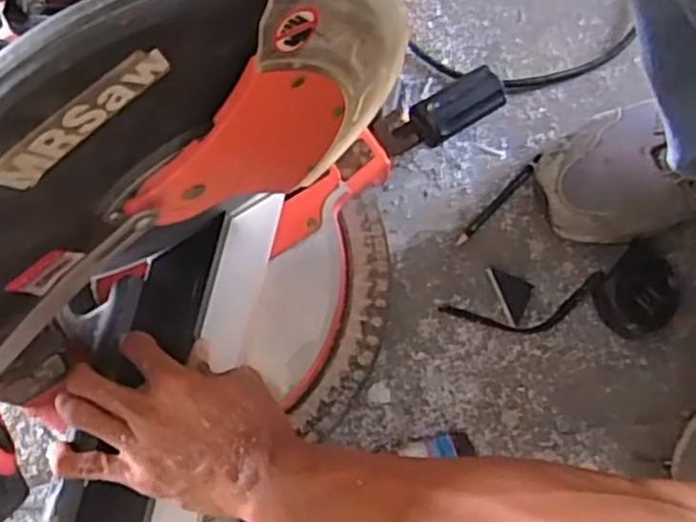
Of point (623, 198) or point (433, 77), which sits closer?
point (623, 198)

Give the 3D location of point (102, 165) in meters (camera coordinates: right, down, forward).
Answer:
(-0.116, -0.045, 0.345)

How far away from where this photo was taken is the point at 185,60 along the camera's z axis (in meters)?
0.311

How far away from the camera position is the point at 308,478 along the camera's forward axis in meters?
0.392

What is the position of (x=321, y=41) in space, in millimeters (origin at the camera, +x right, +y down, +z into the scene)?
(-12, -100, 331)

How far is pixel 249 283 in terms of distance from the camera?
20.99 inches

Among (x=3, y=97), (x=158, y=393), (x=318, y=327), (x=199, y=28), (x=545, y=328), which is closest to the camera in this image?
(x=3, y=97)

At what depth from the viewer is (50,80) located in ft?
0.897

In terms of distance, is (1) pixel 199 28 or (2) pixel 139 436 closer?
(1) pixel 199 28

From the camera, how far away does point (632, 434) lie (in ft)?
1.894

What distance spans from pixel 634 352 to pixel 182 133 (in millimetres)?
417

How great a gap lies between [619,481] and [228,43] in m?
0.256

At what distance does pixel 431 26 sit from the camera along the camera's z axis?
0.661 meters

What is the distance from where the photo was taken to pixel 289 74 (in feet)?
1.087

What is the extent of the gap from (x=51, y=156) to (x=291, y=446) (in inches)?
8.10

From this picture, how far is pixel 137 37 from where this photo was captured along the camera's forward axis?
28.0cm

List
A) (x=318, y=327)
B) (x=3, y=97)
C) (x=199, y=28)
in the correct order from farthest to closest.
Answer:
(x=318, y=327) → (x=199, y=28) → (x=3, y=97)

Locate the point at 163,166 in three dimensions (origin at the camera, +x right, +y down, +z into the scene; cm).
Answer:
(-9.1, -4.7, 35.8)

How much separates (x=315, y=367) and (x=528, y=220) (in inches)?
8.90

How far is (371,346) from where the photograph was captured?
54.8 centimetres

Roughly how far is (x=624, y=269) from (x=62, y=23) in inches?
18.32

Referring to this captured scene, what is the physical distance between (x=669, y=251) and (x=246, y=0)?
0.448 meters

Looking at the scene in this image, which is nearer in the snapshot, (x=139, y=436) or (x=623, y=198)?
(x=139, y=436)
